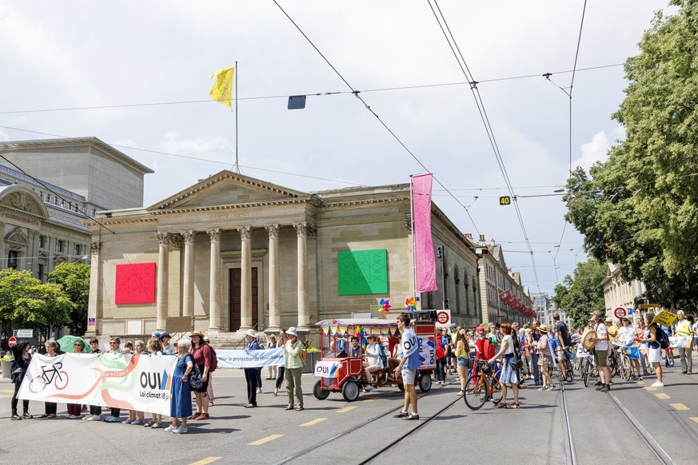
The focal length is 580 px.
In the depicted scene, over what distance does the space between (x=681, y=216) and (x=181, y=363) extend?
69.1 feet

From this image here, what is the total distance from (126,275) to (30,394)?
1263 inches

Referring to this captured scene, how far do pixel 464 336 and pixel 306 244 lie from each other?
23922mm

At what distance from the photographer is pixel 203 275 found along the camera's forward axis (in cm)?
4331

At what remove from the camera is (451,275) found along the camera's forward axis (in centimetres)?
5259

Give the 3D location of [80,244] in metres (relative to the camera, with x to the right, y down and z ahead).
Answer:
(-35.97, 1.66, 78.19)

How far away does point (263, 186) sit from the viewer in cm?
4000

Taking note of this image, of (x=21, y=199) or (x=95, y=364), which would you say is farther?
(x=21, y=199)

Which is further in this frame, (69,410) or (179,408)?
(69,410)

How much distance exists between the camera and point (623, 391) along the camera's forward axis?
51.5 feet

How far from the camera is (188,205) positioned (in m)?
42.1

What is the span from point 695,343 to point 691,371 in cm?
592

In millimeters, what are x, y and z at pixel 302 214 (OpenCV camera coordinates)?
(-3109, -1206, 39156)

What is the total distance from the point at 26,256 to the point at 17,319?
56.5 feet

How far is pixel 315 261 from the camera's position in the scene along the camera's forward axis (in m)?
40.2

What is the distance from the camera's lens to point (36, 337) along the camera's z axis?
198 feet

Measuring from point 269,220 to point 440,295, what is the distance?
15838 mm

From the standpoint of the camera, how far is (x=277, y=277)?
3891 cm

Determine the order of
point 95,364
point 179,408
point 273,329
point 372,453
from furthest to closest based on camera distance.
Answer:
point 273,329 → point 95,364 → point 179,408 → point 372,453

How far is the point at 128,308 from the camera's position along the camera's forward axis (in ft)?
145

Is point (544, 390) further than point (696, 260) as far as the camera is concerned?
No

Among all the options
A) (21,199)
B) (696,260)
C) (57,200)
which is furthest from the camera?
(57,200)

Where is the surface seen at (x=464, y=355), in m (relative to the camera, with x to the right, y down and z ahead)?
(3.14, 3.37, 15.93)
